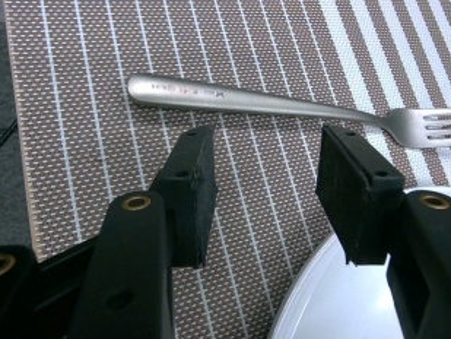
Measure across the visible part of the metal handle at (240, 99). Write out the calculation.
Physical size ~ 12.3 cm
Edges: (129, 87), (374, 115)
Size in the image = sqrt((374 - 129)**2 + (115 - 87)**2) = 247 px
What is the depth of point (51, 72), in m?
0.129
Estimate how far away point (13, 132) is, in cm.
67.2
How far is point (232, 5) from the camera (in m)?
0.164
